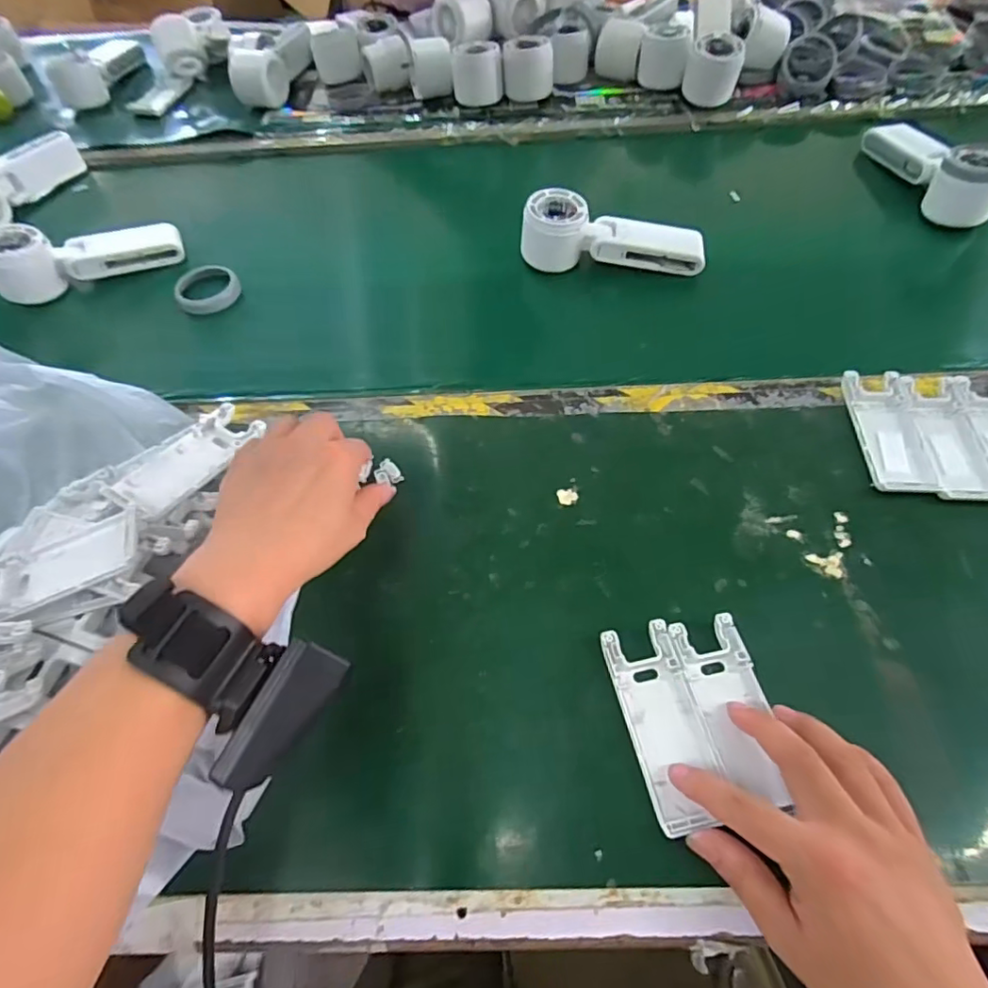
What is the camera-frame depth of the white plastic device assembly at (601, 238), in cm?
52.3
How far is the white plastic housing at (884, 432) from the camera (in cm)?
40.5
